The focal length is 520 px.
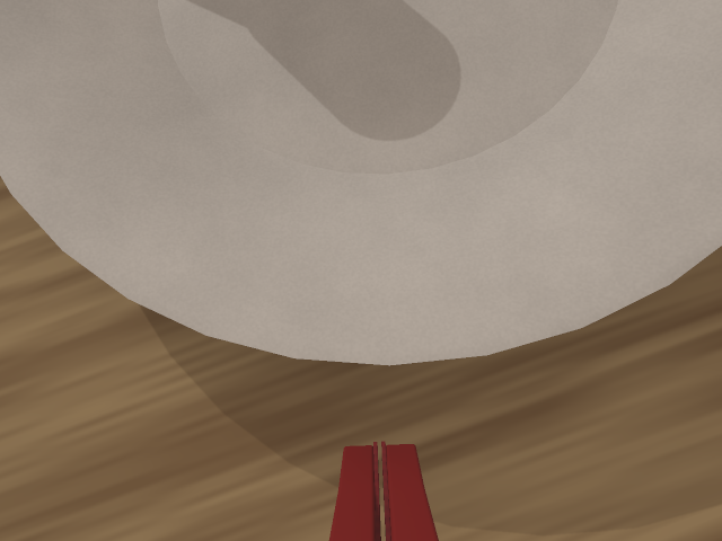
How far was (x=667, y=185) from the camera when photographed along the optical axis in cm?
11.2

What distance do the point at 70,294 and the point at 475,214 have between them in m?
0.106

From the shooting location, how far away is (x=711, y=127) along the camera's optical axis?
11.5 cm

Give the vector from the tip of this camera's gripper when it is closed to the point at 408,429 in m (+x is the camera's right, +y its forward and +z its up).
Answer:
(0.007, 0.018, 0.001)

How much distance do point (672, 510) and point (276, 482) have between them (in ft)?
0.292

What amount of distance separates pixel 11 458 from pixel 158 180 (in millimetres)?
78

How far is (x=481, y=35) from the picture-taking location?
0.137 metres

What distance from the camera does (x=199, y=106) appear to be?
13.9 centimetres

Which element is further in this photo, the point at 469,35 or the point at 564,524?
the point at 469,35

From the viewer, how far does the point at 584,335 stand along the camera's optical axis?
12.3 cm

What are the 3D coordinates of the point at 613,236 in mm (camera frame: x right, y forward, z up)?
(54, 111, 7)

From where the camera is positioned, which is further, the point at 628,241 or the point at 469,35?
the point at 469,35

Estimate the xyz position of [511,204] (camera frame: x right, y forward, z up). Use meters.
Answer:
(0.035, 0.121, 0.015)

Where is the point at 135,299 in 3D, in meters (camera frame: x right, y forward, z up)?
(-0.048, 0.112, -0.006)

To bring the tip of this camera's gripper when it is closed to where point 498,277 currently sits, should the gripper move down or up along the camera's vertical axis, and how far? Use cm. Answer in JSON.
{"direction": "up", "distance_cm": 3.7}

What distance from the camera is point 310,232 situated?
0.123 metres

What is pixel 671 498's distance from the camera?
11.5cm

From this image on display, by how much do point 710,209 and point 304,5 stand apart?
11.2 centimetres

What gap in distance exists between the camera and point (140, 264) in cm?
11.5

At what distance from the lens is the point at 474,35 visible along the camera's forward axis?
137mm

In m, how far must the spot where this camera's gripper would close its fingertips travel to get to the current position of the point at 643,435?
0.062

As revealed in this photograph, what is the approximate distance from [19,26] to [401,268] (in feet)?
0.383

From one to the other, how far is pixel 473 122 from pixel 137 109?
87mm
